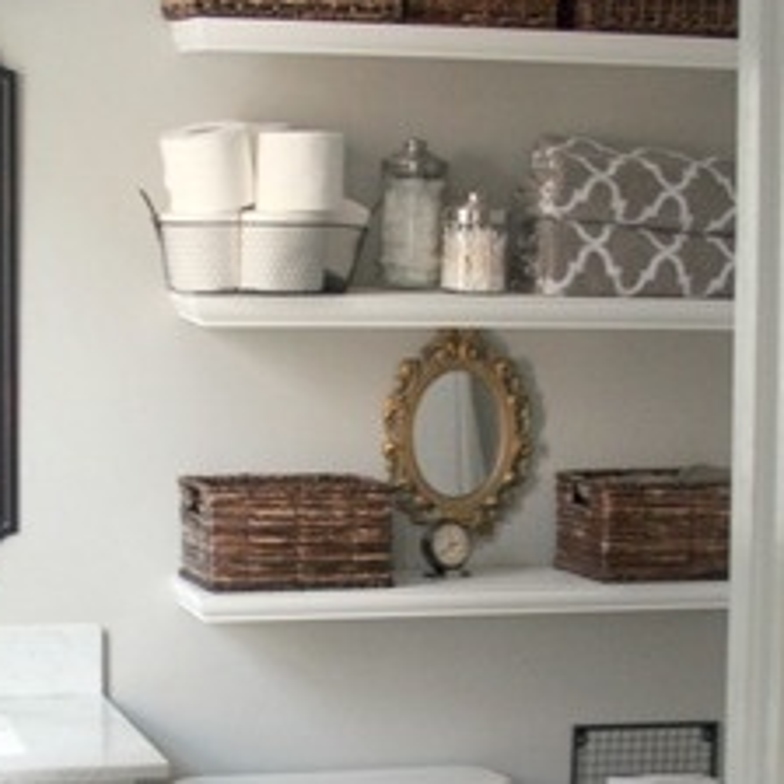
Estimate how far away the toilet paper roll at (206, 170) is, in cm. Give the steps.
Opposite edges: (206, 124), (206, 218)
Actual size ≈ 13.7 cm
Apparent size = 218 - 124 = 94 px
Focal length ≈ 2180 px
Depth = focal length * actual size / apparent size = 2180 * 13.7 / 94 = 317.7 cm
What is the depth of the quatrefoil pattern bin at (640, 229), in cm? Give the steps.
Opposite edges: (519, 222), (736, 220)
Actual size ≈ 33.5 cm
Apparent size = sqrt((736 - 519)^2 + (222 - 220)^2) = 217 px
Depth = focal length * actual size / apparent size = 2180 * 33.5 / 217 = 336.5 cm
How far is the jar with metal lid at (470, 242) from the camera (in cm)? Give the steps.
Opposite edges: (474, 191), (472, 294)
Actual size ≈ 15.6 cm
Apparent size = sqrt((474 - 472)^2 + (294 - 191)^2) = 103 px
Depth = focal length * actual size / apparent size = 2180 * 15.6 / 103 = 330.2 cm
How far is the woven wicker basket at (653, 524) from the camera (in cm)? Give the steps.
Opposite edges: (555, 527), (730, 527)
Actual size ≈ 27.3 cm
Apparent size = 730 - 555 = 175 px
Depth = focal length * actual size / apparent size = 2180 * 27.3 / 175 = 340.1 cm
